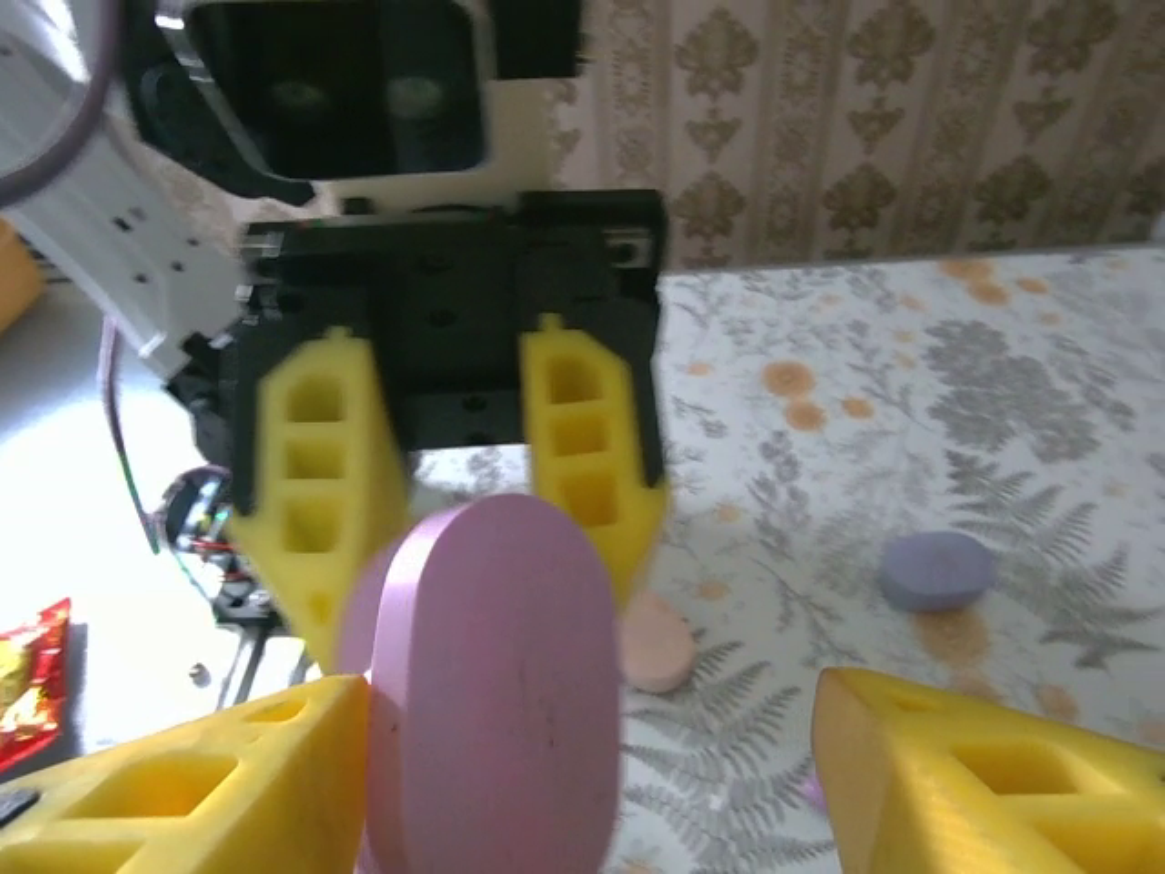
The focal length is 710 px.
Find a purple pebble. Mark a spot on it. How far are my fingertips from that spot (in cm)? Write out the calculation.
Where the fingertips would meet: pixel (596, 707), depth ≈ 9.3 cm
Purple pebble: pixel (932, 569), depth ≈ 38.7 cm
Ahead = object depth − fingertip depth = 38.7 − 9.3 = 29.4 cm
Right of the fingertips ≈ 18.8 cm
Down from the fingertips ≈ 3.7 cm
Straight-line distance = √(ahead² + right² + down²) = √(29.4² + 18.8² + 3.7²) = 35.1 cm
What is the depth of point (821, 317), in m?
0.582
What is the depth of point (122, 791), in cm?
6.7
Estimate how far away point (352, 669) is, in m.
0.114
